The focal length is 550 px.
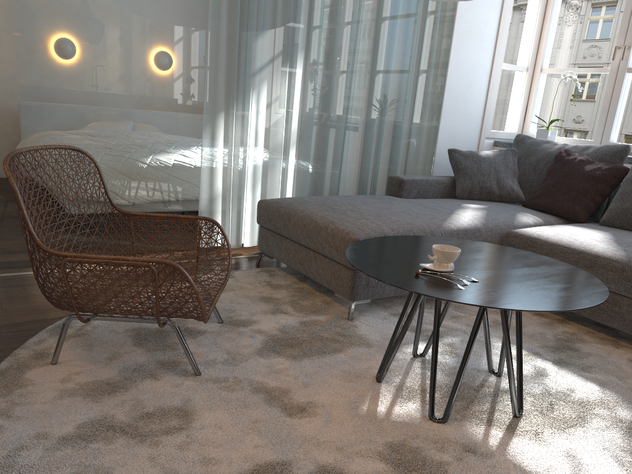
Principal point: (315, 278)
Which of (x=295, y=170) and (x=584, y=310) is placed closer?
(x=584, y=310)

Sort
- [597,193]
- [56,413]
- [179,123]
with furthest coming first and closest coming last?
[597,193]
[179,123]
[56,413]

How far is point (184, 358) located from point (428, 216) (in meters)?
1.51

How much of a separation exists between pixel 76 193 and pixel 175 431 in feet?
3.68

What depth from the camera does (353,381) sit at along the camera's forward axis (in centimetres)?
195

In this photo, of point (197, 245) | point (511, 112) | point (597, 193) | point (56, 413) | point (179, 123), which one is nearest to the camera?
point (56, 413)

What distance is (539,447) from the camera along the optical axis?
1.66 m

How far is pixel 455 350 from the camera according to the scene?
90.5 inches

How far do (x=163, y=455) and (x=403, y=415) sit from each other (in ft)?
2.46

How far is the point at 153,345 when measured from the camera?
2098 mm

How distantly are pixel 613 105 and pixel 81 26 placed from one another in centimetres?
347

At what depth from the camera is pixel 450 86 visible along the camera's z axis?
12.9 feet

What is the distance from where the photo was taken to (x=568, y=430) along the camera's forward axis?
176cm

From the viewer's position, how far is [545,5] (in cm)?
424

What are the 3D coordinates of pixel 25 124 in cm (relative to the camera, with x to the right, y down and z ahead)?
(-138, -73, 259)

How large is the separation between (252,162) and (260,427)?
2019 mm

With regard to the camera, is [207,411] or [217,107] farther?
[217,107]

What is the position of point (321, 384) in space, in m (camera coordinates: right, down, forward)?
(0.02, 0.37, 1.91)

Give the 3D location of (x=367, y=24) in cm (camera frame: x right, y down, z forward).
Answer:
(32, -159, 343)

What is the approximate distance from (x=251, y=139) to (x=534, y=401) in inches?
84.6

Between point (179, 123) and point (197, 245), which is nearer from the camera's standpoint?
point (197, 245)

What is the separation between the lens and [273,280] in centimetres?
301

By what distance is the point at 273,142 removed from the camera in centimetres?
332
